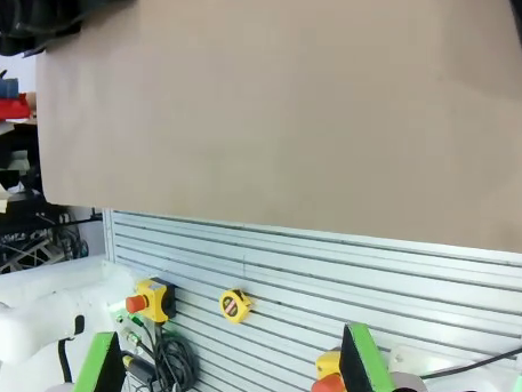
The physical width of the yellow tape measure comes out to 6 cm.
